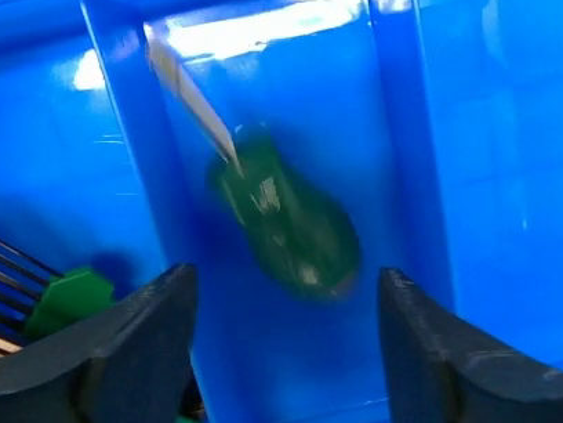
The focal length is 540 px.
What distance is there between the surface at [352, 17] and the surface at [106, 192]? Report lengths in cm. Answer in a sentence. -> distance from the surface at [352, 17] to the surface at [106, 192] is roughly 11.0cm
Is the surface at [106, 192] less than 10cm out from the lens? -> No
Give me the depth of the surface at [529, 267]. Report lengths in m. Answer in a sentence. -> The surface at [529, 267] sits 0.218m from the camera.
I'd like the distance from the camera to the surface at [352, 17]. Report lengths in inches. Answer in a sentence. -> In camera coordinates, the surface at [352, 17] has a depth of 7.4in.
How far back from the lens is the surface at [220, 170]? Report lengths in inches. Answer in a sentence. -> The distance between the lens and the surface at [220, 170] is 7.6in.
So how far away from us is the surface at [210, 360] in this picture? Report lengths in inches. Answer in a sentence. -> The surface at [210, 360] is at a depth of 7.2in.
